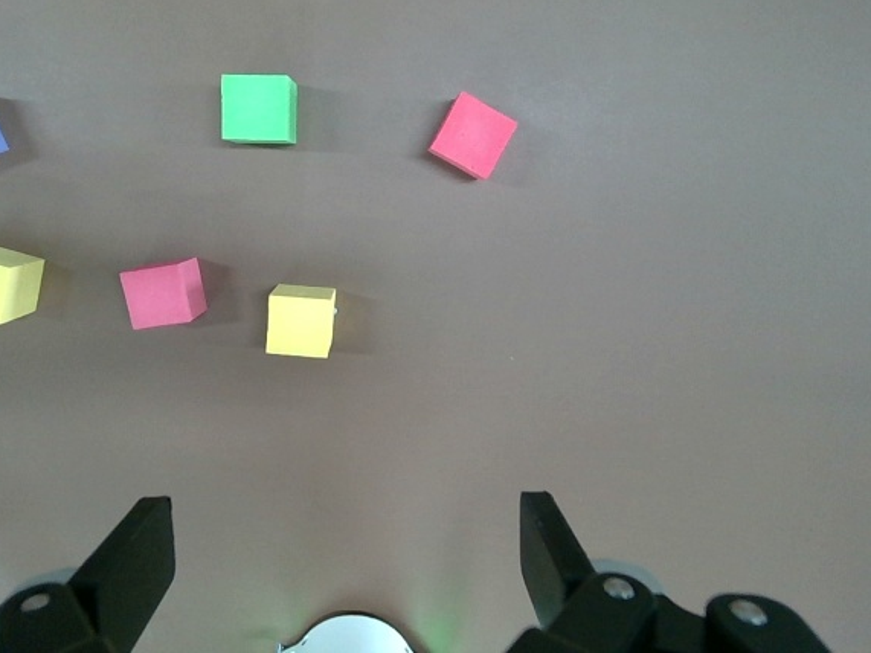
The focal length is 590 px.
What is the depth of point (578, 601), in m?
0.103
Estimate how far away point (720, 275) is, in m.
0.627
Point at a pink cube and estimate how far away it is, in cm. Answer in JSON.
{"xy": [476, 133], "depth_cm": 55.2}
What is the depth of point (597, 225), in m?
0.620
